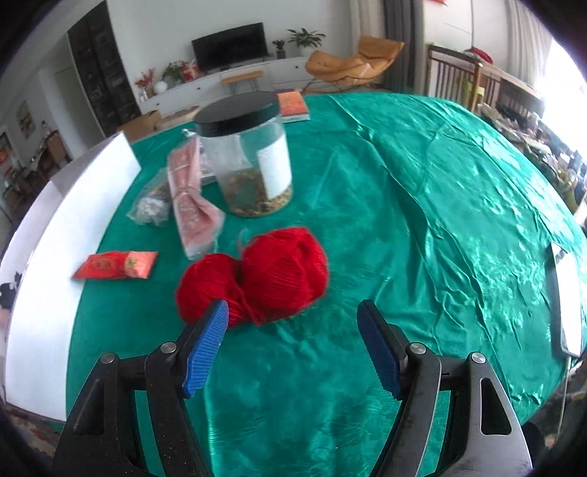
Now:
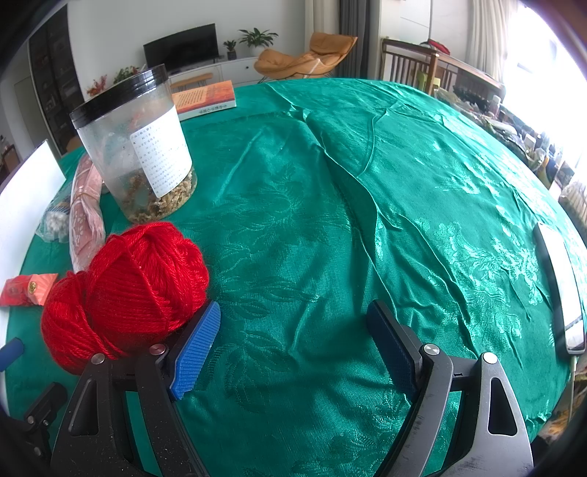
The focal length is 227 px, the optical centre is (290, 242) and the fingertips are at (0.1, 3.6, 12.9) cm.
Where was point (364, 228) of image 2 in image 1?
[419, 236]
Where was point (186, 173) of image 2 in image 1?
[289, 182]
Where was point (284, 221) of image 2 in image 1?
[365, 225]
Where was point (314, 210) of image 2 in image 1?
[385, 219]
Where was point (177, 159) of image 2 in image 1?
[285, 171]
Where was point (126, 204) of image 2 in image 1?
[233, 200]
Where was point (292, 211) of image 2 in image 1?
[370, 218]
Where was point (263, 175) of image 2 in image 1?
[346, 189]
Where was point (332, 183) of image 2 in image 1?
[396, 200]
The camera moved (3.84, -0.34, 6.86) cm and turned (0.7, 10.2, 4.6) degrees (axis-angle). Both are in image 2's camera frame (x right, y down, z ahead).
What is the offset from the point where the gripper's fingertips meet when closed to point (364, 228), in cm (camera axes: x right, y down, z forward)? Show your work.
Match in image 1: (419, 236)
Lens distortion: too large to triangulate
Depth by eye ≈ 14.9 cm
Right of the camera ≈ 5.1 cm
Down from the camera ≈ -1.0 cm
From the fingertips = (right, down, depth) − fingertips = (5.1, -1.0, 14.9) − (0.1, 3.6, 12.9) = (5.0, -4.6, 2.0) cm
Between the fingers? no
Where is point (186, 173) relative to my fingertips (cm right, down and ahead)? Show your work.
Match in image 1: (289, 182)
Lens distortion: too large to triangulate
Depth by eye ≈ 17.0 cm
Right of the camera ≈ -8.7 cm
Down from the camera ≈ -5.9 cm
From the fingertips = (right, down, depth) − fingertips = (-8.7, -5.9, 17.0) − (0.1, 3.6, 12.9) = (-8.8, -9.5, 4.1) cm
Between the fingers? no
